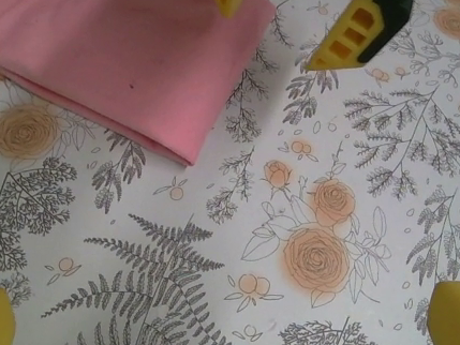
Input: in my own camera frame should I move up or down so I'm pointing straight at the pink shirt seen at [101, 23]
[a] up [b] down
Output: [a] up
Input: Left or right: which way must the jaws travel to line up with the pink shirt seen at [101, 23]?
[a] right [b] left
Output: [b] left
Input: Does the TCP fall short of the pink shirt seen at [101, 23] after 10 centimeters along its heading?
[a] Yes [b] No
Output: [a] Yes
